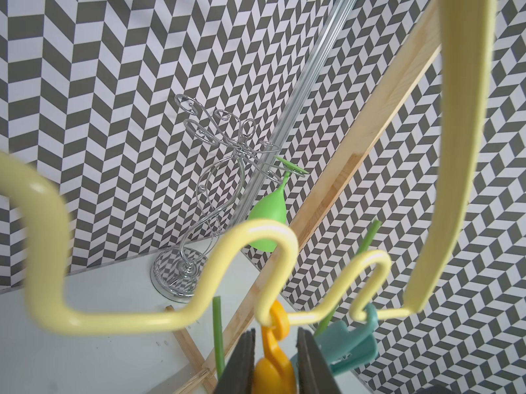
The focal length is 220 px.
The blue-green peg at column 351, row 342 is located 0.044 m from the end effector's fingertips.
